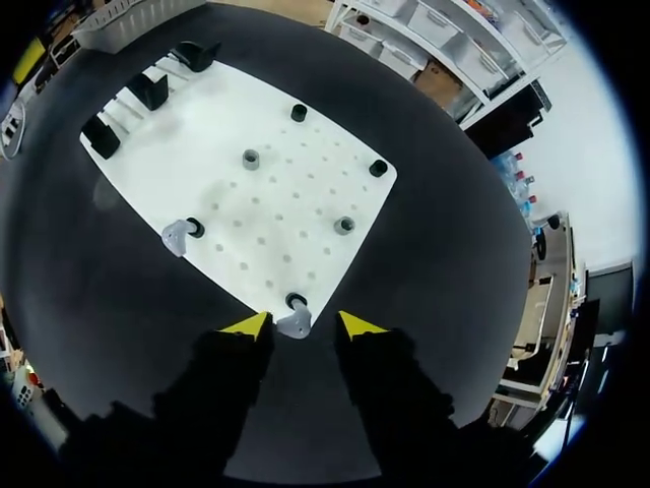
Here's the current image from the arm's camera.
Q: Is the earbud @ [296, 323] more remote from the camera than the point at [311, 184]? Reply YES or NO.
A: NO
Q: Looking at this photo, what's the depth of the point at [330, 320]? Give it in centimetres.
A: Estimated at 14.5 centimetres.
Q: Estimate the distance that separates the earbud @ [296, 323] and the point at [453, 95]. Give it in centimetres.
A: 172.3 centimetres
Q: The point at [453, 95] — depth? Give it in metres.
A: The point at [453, 95] sits about 1.021 metres away.
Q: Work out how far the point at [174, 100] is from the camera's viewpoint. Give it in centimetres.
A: Somewhere near 13.6 centimetres.
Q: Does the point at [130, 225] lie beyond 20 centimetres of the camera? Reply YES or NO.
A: NO
